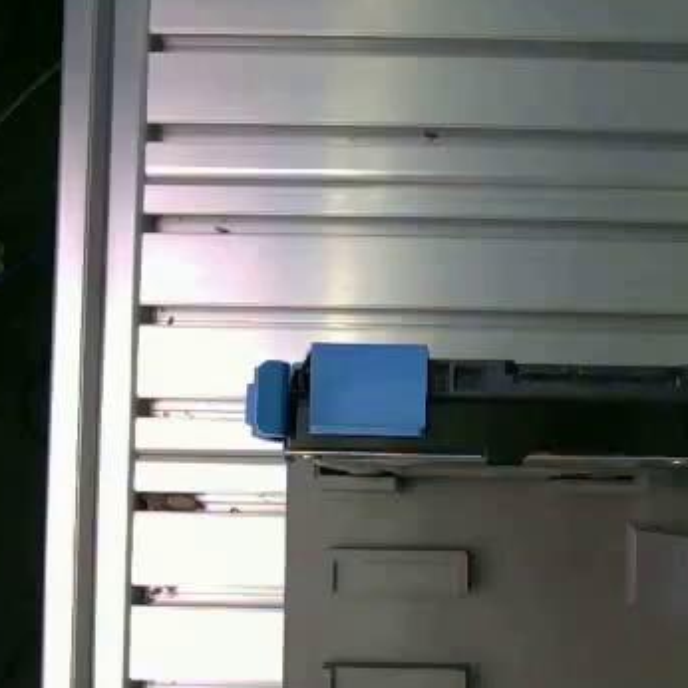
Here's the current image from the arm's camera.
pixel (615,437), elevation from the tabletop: 6.1 in.
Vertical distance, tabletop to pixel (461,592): 0.6 in.
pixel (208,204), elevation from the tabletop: 0.0 in.
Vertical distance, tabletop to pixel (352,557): 0.7 in.
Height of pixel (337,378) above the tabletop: 6.3 in.
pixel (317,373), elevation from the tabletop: 6.3 in.
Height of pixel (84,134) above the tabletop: 0.0 in.
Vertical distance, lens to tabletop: 13.1 in.
